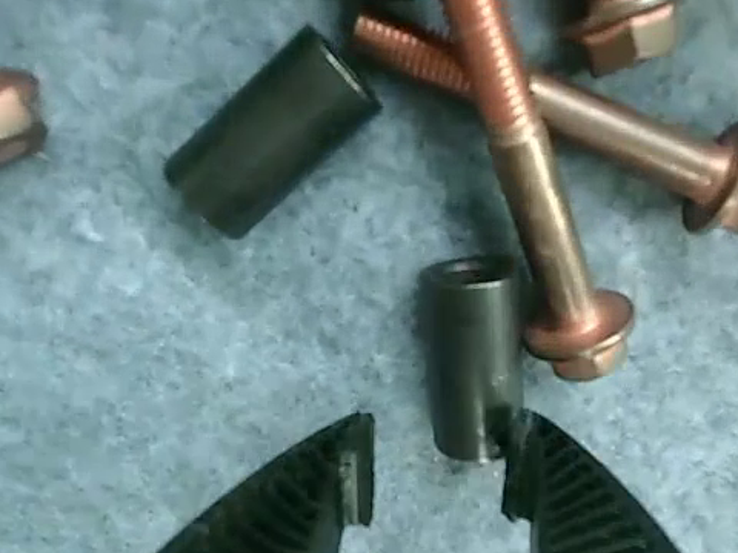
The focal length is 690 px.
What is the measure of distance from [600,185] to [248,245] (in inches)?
2.59

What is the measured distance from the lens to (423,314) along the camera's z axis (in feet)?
0.435

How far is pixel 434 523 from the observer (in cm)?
14.5

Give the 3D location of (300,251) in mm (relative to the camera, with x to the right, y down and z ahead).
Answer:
(-13, -5, 131)

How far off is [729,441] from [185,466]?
0.112m

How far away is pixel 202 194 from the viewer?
0.376 ft

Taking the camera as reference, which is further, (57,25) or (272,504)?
(57,25)

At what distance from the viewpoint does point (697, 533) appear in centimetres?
14.2

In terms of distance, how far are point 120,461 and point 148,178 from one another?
2.32 inches

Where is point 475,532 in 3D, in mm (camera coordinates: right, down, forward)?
(23, 55, 145)

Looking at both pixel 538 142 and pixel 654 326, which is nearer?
pixel 538 142

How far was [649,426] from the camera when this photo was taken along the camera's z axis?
0.136 metres

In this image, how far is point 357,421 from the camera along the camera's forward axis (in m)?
0.121

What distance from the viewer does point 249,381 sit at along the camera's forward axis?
0.139 m

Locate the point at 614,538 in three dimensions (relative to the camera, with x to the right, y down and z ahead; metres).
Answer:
(0.033, 0.036, 0.091)

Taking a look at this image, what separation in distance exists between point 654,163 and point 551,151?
18 millimetres

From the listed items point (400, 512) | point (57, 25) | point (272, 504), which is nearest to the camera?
point (272, 504)

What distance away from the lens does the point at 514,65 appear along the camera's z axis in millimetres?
105

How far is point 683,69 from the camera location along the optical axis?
0.387ft

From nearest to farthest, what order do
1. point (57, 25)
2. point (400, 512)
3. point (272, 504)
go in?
point (272, 504) < point (57, 25) < point (400, 512)

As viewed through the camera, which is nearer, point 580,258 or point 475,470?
point 580,258

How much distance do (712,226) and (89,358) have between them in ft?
0.386

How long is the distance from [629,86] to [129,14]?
8.6 centimetres
